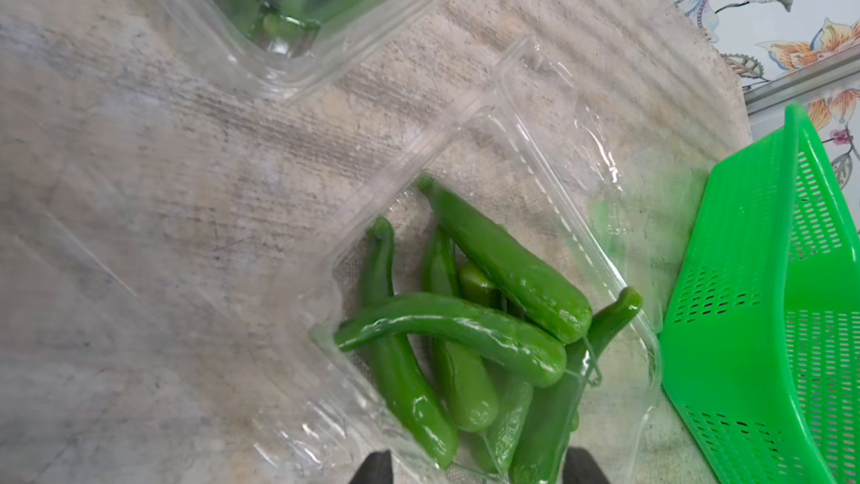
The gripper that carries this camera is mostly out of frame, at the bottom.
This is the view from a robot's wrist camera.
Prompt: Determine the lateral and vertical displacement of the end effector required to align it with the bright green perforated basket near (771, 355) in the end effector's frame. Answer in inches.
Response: Right by 6.5 inches; down by 3.2 inches.

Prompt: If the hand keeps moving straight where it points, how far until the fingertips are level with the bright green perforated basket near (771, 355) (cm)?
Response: 12.8 centimetres.

